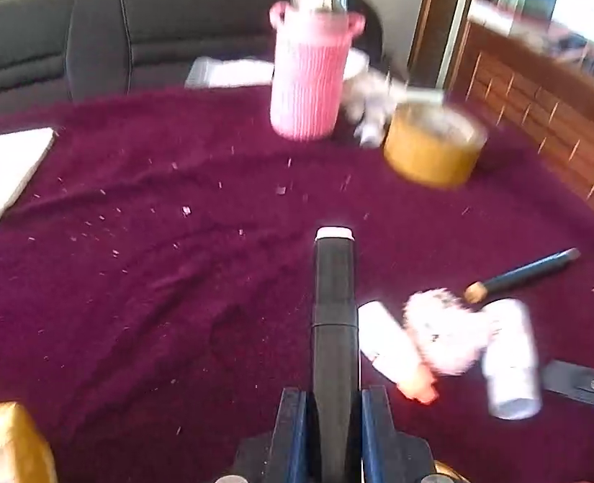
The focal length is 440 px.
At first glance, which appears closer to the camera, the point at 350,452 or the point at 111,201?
the point at 350,452

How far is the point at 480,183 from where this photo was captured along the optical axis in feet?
1.532

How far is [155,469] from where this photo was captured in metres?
0.196

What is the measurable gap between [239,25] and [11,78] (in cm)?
73.1

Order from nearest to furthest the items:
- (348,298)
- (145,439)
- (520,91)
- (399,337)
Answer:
1. (348,298)
2. (145,439)
3. (399,337)
4. (520,91)

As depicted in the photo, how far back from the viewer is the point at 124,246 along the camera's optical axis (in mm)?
324

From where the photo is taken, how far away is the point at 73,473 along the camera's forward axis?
0.186 meters

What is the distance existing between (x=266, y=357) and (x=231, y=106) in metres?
0.374

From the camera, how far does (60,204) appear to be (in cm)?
35.8

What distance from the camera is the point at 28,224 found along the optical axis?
13.14 inches

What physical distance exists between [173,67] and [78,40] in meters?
0.312

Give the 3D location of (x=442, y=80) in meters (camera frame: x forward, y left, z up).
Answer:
(1.548, -0.541, 0.629)

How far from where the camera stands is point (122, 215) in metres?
0.353

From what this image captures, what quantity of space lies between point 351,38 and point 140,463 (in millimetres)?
428

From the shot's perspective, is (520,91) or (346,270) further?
(520,91)

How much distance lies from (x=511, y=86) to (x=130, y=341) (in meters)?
1.239

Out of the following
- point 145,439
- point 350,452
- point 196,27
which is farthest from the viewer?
point 196,27

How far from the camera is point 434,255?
0.357 metres

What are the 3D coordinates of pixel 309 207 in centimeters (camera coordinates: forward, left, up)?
(38.8, -1.1, 3.0)

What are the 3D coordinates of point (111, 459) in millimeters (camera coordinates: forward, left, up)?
(196, 100, -111)

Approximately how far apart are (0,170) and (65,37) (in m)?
0.968

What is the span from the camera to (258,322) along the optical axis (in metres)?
0.280
